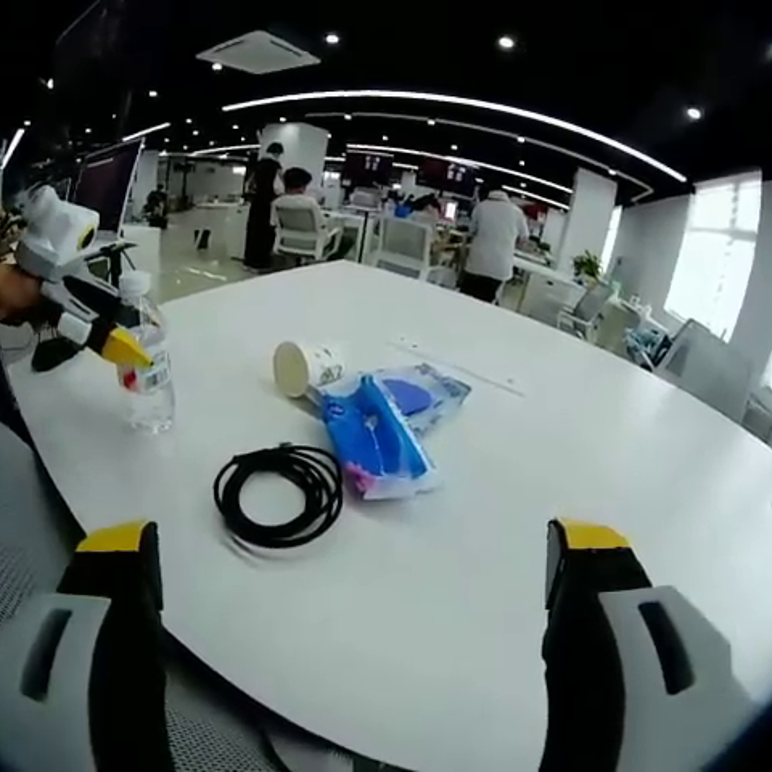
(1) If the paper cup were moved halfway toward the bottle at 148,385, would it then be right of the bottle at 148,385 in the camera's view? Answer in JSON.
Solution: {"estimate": "yes"}
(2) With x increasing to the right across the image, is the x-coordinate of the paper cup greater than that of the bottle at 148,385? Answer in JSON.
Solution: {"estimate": "yes"}
